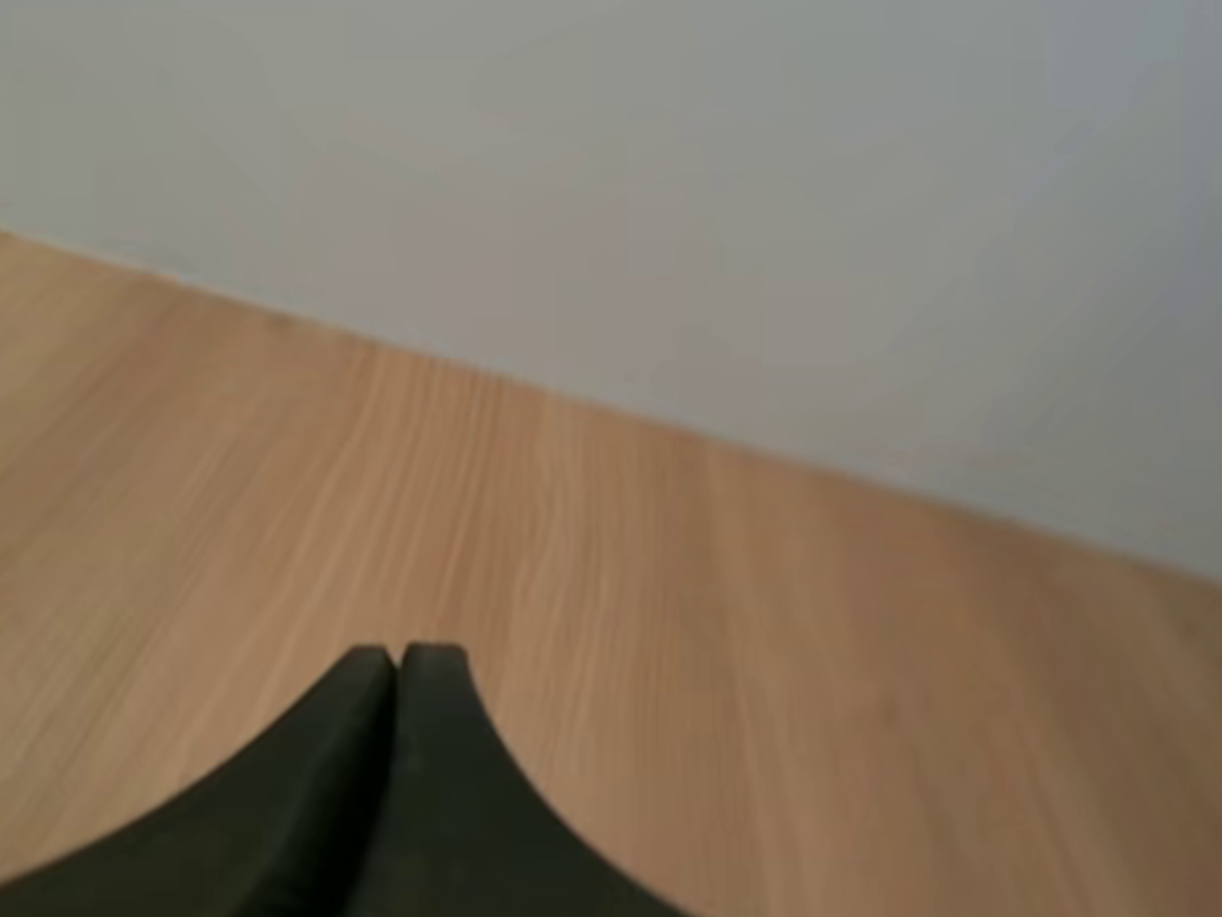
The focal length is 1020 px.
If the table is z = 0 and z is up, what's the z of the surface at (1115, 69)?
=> 21 centimeters
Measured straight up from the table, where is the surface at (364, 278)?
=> 3 centimeters
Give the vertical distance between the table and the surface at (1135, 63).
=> 22 centimeters
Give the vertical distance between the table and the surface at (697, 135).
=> 14 centimeters
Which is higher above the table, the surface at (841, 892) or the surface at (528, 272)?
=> the surface at (528, 272)
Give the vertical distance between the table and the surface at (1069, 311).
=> 11 centimeters
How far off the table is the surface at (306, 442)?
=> 0 centimeters
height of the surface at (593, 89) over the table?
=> 14 centimeters
